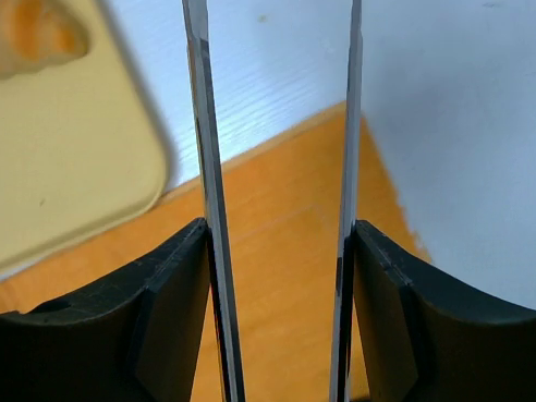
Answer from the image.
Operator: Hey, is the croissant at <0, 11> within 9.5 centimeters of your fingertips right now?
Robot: no
